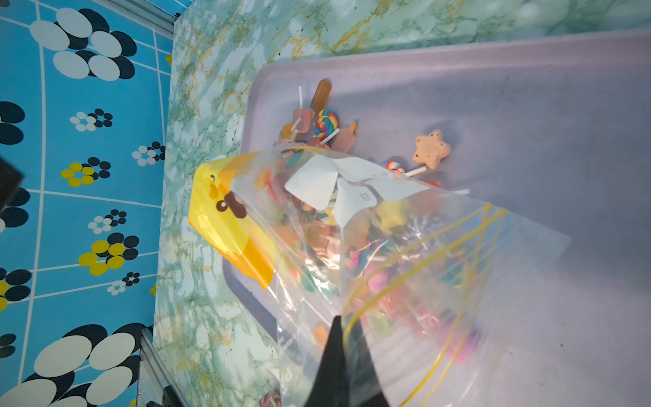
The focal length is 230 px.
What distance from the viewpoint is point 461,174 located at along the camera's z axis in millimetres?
149

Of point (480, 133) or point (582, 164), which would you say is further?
point (480, 133)

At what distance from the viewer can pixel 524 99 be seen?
0.431 ft

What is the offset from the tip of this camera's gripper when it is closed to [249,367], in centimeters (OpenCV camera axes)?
(-11.4, 15.0, 19.5)

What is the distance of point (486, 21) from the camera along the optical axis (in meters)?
0.147

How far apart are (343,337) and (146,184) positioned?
69.2cm

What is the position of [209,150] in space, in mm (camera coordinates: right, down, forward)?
(-218, -77, 384)

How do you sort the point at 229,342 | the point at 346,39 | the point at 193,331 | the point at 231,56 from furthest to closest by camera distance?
the point at 193,331, the point at 231,56, the point at 229,342, the point at 346,39

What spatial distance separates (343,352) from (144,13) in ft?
2.552

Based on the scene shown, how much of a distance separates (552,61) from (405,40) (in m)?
0.097

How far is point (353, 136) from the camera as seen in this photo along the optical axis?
20.0 centimetres

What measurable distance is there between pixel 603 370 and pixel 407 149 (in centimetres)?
14.9

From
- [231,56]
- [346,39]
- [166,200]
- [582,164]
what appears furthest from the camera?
[166,200]

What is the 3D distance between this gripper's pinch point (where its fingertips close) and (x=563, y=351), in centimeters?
12.0

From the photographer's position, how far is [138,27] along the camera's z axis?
0.528 metres

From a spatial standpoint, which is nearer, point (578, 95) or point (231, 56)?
point (578, 95)

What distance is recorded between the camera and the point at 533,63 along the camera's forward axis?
0.130 metres

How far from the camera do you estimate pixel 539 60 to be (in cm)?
12.8

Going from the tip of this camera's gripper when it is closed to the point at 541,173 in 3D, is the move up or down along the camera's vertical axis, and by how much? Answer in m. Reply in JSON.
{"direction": "up", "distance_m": 0.064}

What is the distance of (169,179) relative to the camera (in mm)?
498

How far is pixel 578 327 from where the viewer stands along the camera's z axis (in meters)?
0.114

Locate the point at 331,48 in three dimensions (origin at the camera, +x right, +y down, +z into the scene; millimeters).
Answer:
(-6, -140, 227)

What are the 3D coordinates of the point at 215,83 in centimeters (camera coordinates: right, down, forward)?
(-20.5, -18.1, 38.0)

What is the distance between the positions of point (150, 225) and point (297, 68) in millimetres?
581

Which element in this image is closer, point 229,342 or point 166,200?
point 229,342

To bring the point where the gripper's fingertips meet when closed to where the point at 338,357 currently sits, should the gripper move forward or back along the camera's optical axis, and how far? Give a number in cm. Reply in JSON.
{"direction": "back", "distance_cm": 2.5}

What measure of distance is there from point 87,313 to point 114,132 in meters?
0.383
